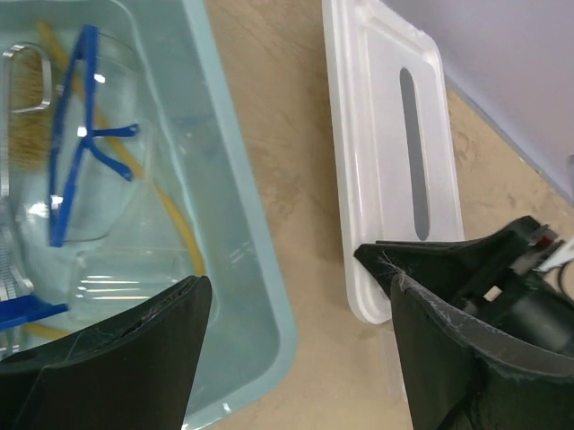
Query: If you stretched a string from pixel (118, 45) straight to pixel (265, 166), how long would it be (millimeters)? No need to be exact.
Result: 155
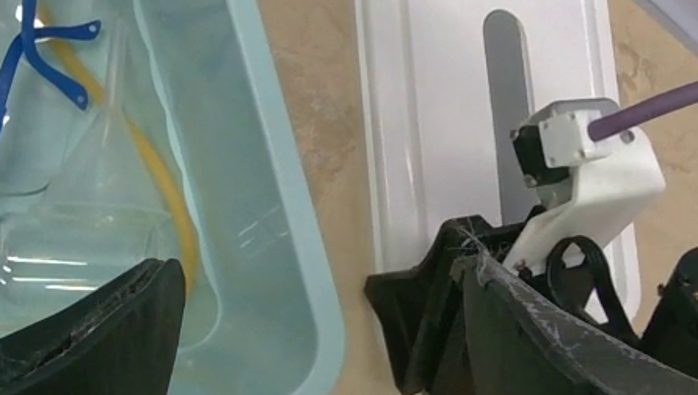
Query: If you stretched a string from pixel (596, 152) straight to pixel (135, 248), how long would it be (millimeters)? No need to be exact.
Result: 217
